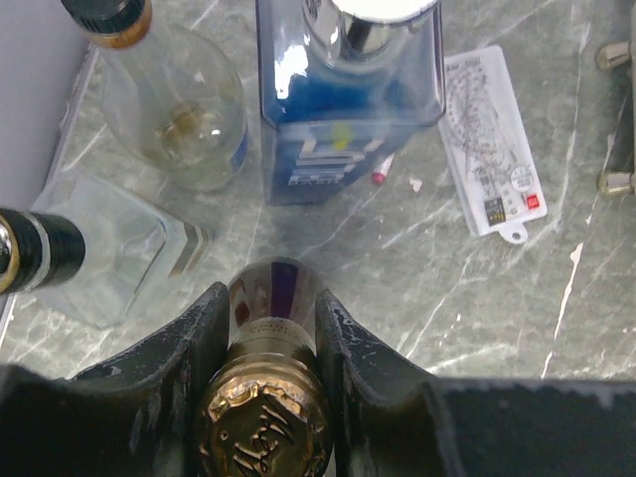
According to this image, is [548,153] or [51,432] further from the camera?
[548,153]

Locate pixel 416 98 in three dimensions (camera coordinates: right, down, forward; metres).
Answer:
(0.031, -0.044, 0.137)

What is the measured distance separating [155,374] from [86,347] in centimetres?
36.8

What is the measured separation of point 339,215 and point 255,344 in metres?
0.31

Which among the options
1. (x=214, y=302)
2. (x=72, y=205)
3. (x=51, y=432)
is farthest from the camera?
(x=72, y=205)

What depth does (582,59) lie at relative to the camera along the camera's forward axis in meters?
0.44

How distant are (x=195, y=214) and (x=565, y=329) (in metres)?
0.38

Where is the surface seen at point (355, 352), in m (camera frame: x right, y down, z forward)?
(0.007, 0.023, 0.088)

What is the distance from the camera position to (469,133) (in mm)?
423

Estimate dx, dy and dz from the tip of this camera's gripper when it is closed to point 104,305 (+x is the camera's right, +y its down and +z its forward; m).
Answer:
(-0.087, 0.014, 0.050)

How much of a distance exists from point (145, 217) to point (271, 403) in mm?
153

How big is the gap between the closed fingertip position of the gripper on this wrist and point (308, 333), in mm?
31

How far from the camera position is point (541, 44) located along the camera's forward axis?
437 millimetres

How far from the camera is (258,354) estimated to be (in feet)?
0.31

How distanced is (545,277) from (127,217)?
39.4 centimetres

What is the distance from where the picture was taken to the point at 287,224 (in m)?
0.40

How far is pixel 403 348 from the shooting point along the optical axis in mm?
416

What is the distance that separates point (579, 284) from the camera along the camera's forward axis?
0.44 metres

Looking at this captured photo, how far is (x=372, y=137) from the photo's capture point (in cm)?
15.7

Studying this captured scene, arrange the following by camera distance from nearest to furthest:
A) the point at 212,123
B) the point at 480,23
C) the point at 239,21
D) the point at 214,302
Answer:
the point at 214,302 → the point at 212,123 → the point at 239,21 → the point at 480,23

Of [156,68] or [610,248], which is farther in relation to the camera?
[610,248]

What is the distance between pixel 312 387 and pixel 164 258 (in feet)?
0.50

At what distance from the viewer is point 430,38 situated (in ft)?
0.44

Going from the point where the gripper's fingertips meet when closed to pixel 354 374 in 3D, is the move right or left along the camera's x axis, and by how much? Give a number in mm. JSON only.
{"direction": "right", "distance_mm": 21}

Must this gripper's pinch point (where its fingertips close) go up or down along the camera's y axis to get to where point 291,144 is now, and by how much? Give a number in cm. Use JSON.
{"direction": "up", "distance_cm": 5.3}

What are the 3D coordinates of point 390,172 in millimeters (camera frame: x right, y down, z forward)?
(68, -63, 417)

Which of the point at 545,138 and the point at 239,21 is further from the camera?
the point at 545,138
